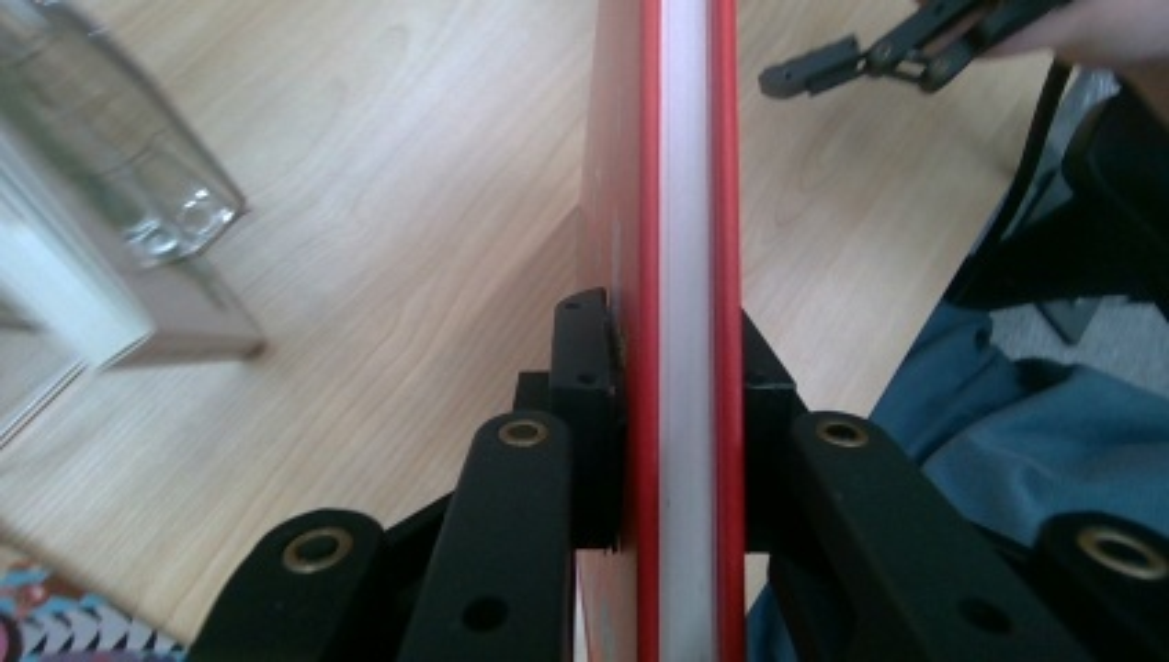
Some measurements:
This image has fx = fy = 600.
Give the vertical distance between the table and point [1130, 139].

6.1 cm.

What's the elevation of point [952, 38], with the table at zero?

12.9 cm.

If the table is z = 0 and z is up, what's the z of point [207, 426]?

0.0 cm.

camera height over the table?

30.4 cm.

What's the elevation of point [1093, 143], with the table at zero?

5.0 cm.

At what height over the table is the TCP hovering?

20.1 cm.

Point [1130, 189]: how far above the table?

6.5 cm.

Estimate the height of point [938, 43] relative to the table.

12.7 cm.

